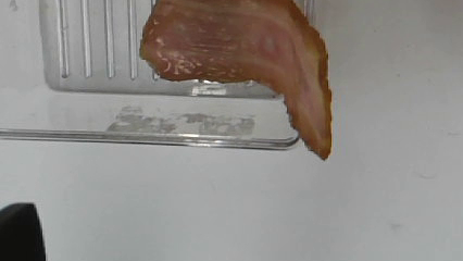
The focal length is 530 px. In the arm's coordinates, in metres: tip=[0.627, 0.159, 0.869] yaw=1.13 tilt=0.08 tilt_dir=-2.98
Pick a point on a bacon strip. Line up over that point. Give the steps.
Bacon strip: at (240, 50)
Spot straight below the gripper: (267, 85)
Error right in the picture ≈ -0.013 m
Error up in the picture ≈ 0.015 m
Picture right, in the arm's axes = (cos(yaw), sin(yaw)) = (cos(1.13), sin(1.13)) = (0.427, 0.904)
Picture up, in the arm's axes = (-sin(yaw), cos(yaw)) = (-0.904, 0.427)
Move = error right * picture right + error up * picture up = -0.013 * (0.427, 0.904) + 0.015 * (-0.904, 0.427) = (-0.019, -0.005) m
New position = tip + move = (0.627, 0.159) + (-0.019, -0.005) = (0.608, 0.154) m
Distance to move = sqrt((-0.019)^2 + (-0.005)^2) = 0.01965 m
Lined up before the move (within 0.02 m)? 0.01965 < 0.02, so yes
